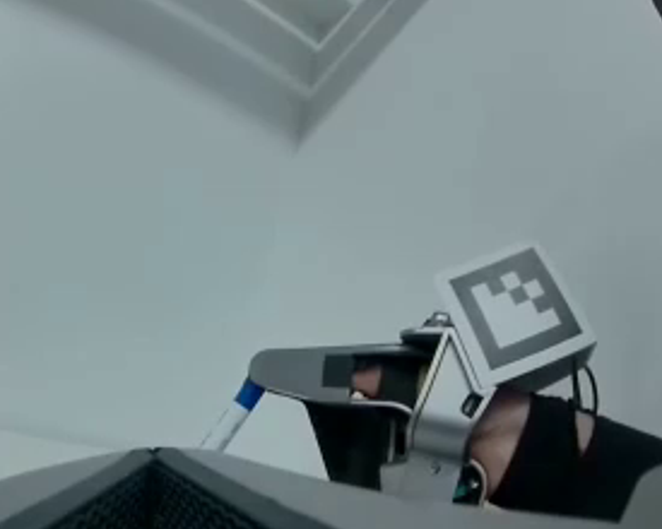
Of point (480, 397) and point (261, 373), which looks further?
point (261, 373)

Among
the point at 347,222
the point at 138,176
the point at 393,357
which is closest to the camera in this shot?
the point at 393,357

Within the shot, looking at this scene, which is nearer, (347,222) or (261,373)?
(261,373)

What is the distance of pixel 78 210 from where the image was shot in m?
0.542

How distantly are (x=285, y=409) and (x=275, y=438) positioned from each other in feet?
0.192

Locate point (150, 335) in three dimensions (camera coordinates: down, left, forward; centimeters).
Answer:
(14.4, 34.4, 64.6)

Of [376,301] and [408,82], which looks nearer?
[376,301]

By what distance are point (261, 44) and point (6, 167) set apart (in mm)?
701

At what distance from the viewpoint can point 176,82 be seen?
2.284ft

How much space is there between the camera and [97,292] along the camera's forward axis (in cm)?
56.7

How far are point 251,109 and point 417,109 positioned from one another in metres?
0.371

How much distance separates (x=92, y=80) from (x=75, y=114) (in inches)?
3.30

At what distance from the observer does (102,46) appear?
0.572 metres

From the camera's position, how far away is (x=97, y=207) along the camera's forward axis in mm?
569

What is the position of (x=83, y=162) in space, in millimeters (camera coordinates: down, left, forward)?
(-202, 436, 548)

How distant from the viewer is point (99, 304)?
22.44 inches

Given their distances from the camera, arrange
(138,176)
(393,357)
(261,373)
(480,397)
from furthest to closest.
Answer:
(138,176), (261,373), (393,357), (480,397)

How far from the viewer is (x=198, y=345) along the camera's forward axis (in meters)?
0.726

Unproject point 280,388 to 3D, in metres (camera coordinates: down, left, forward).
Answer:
(0.076, 0.027, 0.220)

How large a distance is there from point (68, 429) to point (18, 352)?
0.608 ft

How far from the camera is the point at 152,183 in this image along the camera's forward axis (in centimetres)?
65.3

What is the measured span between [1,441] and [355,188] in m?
0.823

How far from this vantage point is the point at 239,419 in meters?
0.225
